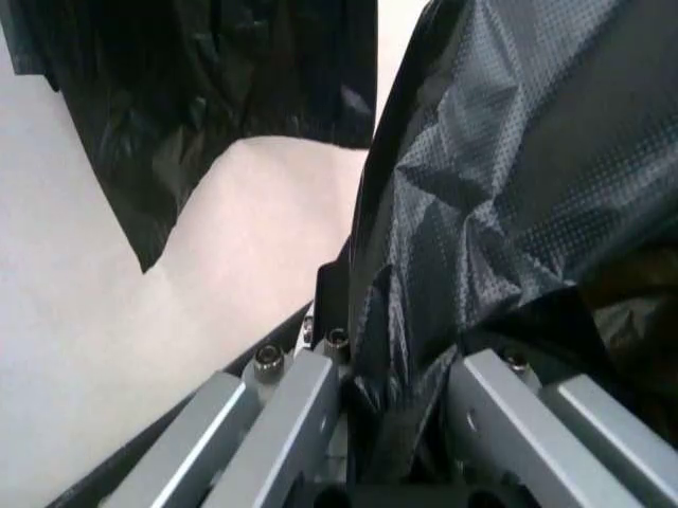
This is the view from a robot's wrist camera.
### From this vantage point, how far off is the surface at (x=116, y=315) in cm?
~39 cm.

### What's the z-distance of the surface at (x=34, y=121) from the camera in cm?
~27 cm.

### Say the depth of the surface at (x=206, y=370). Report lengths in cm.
~51 cm.

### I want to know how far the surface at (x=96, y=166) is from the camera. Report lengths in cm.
~23 cm.

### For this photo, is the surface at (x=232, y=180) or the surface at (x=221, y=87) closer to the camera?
The surface at (x=221, y=87).

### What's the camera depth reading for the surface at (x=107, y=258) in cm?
~36 cm.

